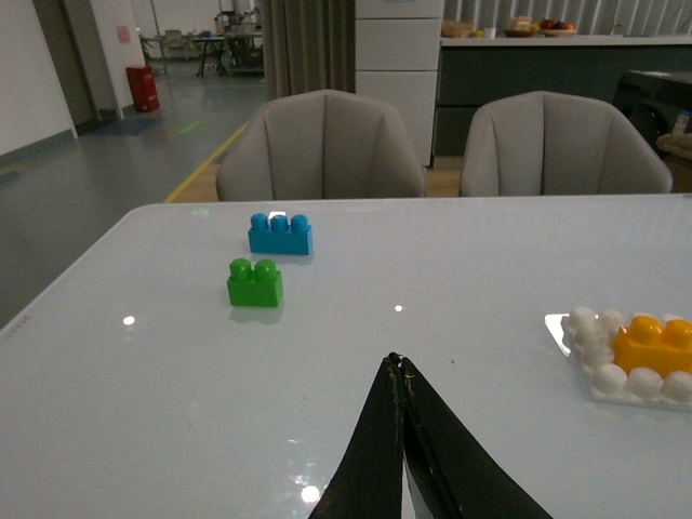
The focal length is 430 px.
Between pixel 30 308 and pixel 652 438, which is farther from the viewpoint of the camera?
pixel 30 308

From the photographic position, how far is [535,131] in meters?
0.95

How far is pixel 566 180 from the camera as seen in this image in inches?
38.18

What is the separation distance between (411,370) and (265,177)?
970 millimetres

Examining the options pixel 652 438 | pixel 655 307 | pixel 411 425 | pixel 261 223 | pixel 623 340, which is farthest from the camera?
pixel 261 223

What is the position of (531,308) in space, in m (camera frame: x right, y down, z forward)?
(0.238, 0.055, 0.551)

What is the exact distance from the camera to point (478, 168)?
0.93m

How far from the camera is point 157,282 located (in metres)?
0.63

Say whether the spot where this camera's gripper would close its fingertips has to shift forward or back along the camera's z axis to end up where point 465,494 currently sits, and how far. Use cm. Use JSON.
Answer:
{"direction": "back", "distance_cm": 4.0}

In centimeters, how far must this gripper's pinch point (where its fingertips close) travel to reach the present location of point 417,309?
46.2

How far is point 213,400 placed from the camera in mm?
429

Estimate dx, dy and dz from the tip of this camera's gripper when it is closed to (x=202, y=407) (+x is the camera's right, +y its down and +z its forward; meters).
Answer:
(-0.149, 0.118, 0.321)

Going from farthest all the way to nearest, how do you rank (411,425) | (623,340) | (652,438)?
(623,340)
(652,438)
(411,425)

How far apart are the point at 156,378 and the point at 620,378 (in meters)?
0.47

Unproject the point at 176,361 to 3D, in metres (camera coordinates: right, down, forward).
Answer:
(-0.188, 0.107, 0.479)

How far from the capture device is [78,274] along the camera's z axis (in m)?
0.66

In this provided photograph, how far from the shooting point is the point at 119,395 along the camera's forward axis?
439 mm

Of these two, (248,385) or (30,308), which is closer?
(248,385)

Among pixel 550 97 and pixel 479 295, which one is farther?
pixel 550 97

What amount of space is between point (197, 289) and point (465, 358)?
1.223 ft

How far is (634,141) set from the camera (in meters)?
0.94

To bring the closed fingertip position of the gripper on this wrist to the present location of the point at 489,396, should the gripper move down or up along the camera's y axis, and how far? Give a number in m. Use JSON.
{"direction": "down", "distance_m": 0.108}

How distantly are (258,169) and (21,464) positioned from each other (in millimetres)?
749

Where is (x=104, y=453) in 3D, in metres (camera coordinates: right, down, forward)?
(-0.214, 0.167, 0.379)

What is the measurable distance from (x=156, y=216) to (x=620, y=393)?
804 mm

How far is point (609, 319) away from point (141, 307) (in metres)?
0.58

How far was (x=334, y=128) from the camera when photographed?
0.97 m
